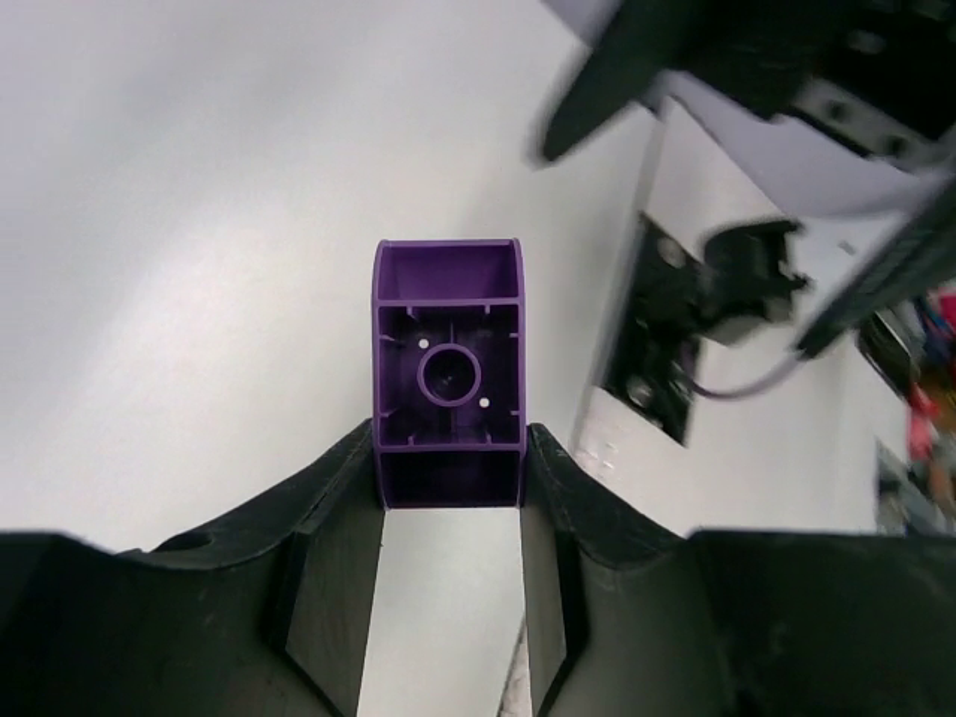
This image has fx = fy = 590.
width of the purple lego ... 3.4 centimetres.
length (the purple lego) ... 6.2 centimetres.
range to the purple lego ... 14.0 centimetres.
